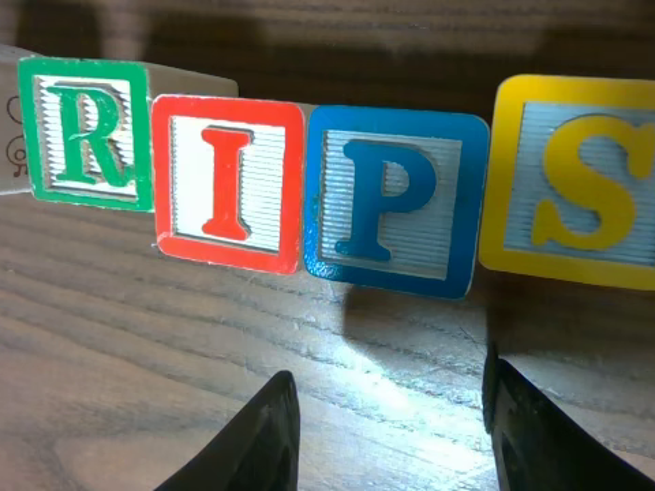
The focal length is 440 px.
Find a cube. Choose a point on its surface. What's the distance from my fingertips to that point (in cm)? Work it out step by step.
Where the fingertips would meet: pixel (381, 405), depth ≈ 9.5 cm
Cube: pixel (88, 96), depth ≈ 8.3 cm
Forward = object depth - fingertip depth = 8.3 - 9.5 = -1.2 cm
Right of the fingertips ≈ -5.5 cm
Down from the fingertips ≈ -6.3 cm
Straight-line distance = √(forward² + right² + down²) = √((-1.2)² + (-5.5)² + (-6.3)²) = 8.4 cm
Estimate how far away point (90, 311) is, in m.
0.134
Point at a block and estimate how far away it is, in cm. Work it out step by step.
Position in the image: (602, 142)
Edge pixels: (589, 282), (611, 80)
Size in pixels = √((611 - 589)² + (282 - 80)²) = 203 px
Actual size ≈ 2.9 cm
Depth = focal length · actual size / size in pixels = 440 · 2.9 / 203 = 6.3 cm
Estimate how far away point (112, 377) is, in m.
0.138
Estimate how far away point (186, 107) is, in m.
0.078
